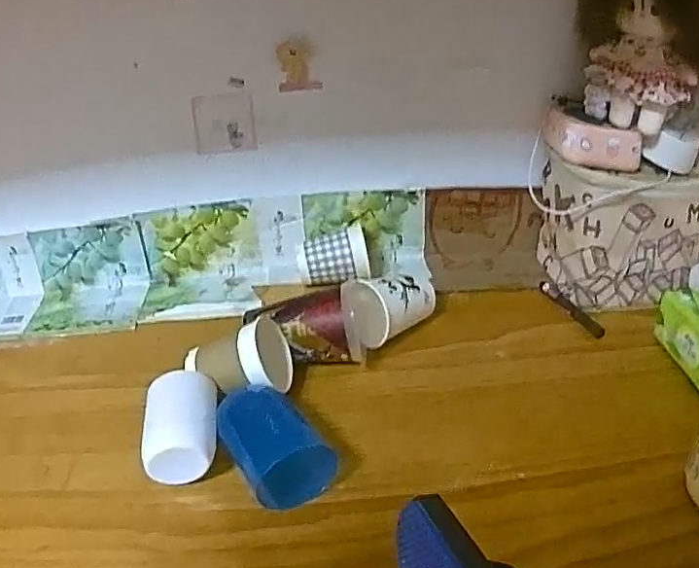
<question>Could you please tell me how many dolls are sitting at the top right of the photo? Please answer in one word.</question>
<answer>One</answer>
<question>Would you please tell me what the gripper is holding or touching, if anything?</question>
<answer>The gripper does not appear to be holding or touching anything.</answer>
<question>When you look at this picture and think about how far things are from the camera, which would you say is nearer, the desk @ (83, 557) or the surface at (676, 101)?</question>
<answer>the desk @ (83, 557)</answer>
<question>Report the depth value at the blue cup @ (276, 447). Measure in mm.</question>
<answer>440 millimetres</answer>
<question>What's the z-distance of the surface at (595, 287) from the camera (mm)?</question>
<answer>681 millimetres</answer>
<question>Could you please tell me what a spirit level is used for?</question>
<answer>A spirit level is used to check whether a surface is perfectly horizontal or vertical.</answer>
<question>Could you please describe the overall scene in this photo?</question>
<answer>Several cups in different colours and patterns lie on their sides on a wooden surface against a wall. Sheets printed with green fruit cover the lower part of the wall. On the right, a doll and a pink device sit on top of a patterned container, with a dark pen-like object lying nearby.</answer>
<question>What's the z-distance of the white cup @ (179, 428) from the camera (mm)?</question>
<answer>464 millimetres</answer>
